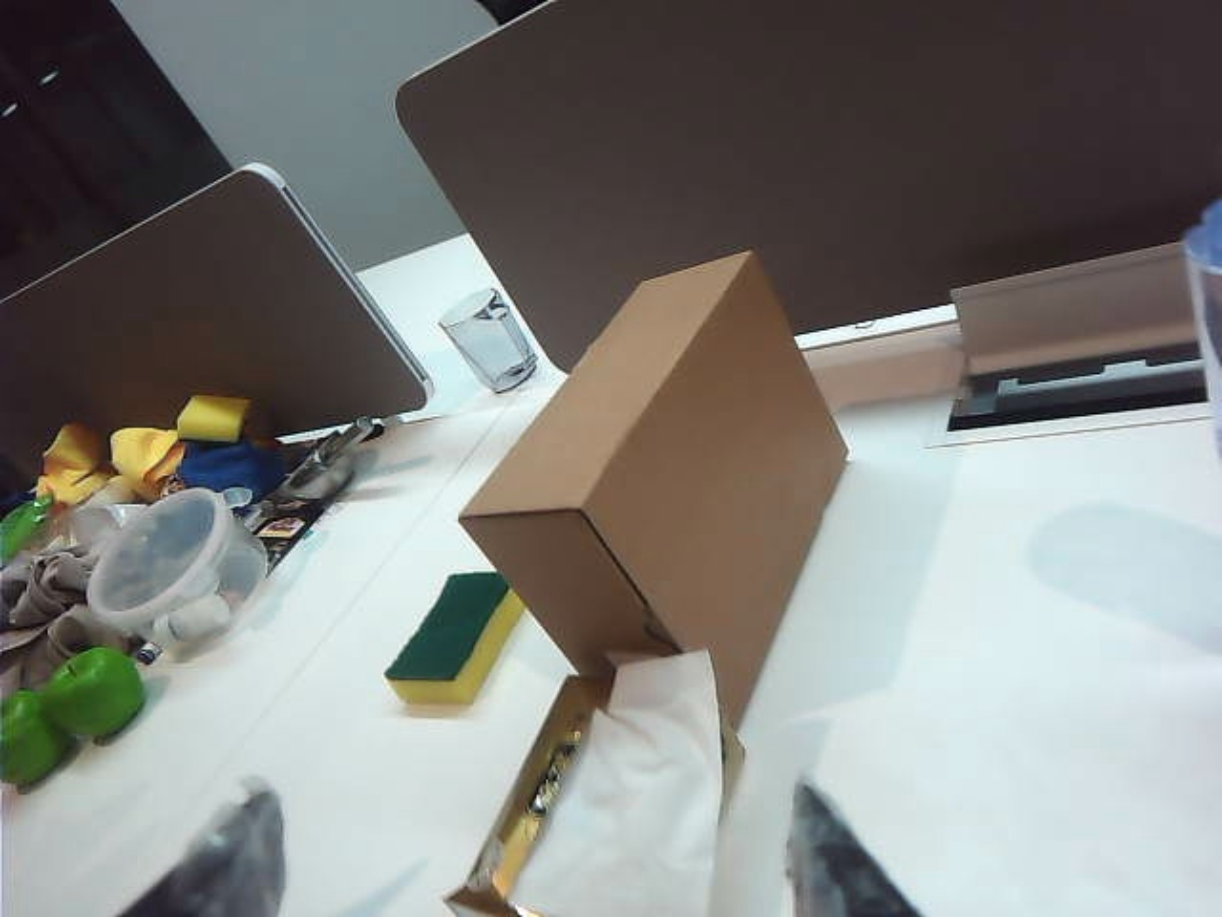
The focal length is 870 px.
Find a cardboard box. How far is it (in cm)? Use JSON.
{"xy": [652, 514], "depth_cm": 43.7}
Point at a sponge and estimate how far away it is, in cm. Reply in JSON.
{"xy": [443, 667], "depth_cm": 61.2}
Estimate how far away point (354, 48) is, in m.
2.499
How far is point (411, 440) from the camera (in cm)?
105.4
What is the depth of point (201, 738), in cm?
74.6
